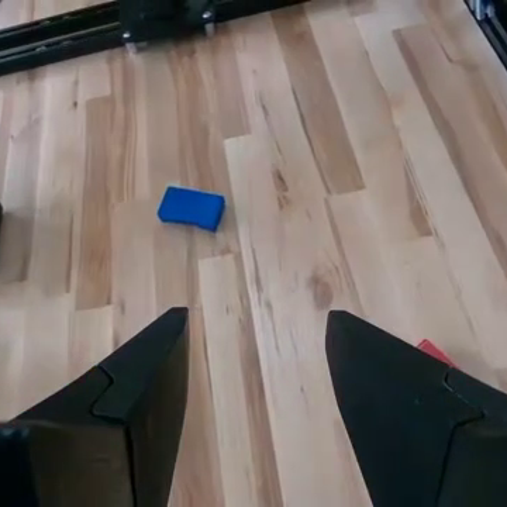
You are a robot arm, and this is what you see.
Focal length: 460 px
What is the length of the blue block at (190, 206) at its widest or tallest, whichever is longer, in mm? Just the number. 63
